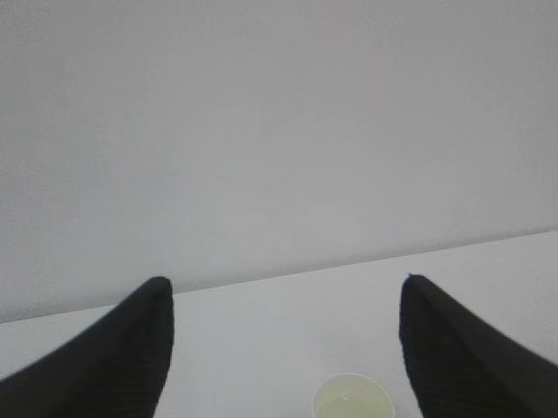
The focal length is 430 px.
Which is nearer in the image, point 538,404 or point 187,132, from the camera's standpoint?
point 538,404

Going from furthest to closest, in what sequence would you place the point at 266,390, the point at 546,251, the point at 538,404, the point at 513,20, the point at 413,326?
the point at 546,251 > the point at 513,20 > the point at 266,390 > the point at 413,326 > the point at 538,404

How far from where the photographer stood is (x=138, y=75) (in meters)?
0.52

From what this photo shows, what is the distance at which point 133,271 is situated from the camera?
0.65 m

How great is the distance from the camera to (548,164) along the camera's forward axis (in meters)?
0.76

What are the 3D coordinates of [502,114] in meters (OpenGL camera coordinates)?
(0.352, 0.126, -0.680)

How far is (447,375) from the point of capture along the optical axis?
0.09m

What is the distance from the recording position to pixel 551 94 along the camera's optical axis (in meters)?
0.69

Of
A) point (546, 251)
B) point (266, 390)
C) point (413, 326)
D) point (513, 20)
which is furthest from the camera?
point (546, 251)

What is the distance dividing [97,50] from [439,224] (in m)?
0.60

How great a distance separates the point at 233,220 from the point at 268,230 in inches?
2.35

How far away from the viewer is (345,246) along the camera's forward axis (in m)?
0.73

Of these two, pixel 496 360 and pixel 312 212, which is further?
pixel 312 212

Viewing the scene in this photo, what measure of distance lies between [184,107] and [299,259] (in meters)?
0.31

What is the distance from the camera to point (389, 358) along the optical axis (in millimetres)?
527

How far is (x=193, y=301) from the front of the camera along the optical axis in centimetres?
62.2

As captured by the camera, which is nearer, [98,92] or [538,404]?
[538,404]

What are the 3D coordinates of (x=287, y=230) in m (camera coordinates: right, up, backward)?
(0.013, -0.057, -0.683)

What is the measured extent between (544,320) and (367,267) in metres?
0.25

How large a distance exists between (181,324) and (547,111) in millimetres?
655

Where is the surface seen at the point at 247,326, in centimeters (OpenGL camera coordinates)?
(-4.3, -17.6, -57.3)

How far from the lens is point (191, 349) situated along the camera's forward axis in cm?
53.3

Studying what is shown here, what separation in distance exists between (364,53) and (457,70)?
0.492ft
